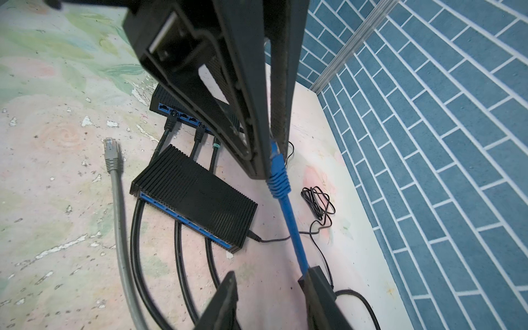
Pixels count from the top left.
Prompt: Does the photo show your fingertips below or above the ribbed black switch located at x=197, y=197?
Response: below

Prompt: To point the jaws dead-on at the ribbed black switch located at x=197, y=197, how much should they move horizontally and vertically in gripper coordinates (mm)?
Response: 85 millimeters to the left / 41 millimeters down

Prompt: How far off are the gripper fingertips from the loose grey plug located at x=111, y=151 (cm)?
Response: 23.7 centimeters

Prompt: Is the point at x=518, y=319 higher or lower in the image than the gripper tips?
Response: lower

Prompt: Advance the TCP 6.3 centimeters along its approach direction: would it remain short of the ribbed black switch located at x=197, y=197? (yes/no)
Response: yes

